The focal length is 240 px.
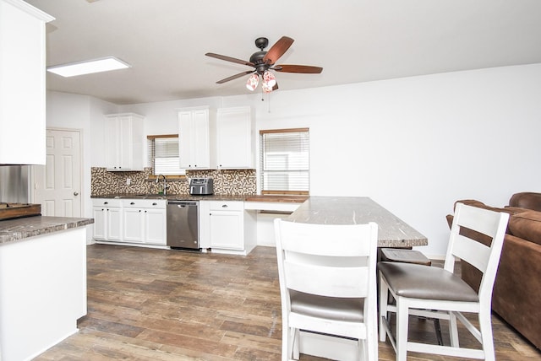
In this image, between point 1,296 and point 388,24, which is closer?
point 1,296

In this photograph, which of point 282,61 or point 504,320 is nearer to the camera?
point 504,320

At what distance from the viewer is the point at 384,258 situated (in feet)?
6.02

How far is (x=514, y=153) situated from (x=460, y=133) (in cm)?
72

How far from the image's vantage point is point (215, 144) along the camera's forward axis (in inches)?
171

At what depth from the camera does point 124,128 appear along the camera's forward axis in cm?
457

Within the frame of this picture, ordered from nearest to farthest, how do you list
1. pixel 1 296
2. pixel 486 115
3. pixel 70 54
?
1. pixel 1 296
2. pixel 70 54
3. pixel 486 115

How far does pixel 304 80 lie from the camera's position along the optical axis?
3.70 metres

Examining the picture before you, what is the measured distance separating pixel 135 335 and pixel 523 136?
5.12 metres

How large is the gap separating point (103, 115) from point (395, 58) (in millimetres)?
5112

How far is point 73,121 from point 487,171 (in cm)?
677

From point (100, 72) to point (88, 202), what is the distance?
244cm

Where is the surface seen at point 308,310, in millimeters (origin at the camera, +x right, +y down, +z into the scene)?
(185, 629, 1146)

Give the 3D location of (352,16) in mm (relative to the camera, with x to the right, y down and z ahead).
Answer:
(756, -1523, 2203)

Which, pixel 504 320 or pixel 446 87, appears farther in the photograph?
pixel 446 87

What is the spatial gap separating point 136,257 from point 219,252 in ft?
4.11

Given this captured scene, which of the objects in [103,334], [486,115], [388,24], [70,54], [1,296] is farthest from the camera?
[486,115]

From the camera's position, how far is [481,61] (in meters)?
3.16

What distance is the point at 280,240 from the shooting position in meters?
1.06

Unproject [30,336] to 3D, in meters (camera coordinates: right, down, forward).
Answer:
(-1.63, 1.06, 1.62)

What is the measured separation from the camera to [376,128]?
12.5 feet

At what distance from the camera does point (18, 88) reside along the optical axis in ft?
5.08

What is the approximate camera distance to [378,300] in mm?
1674
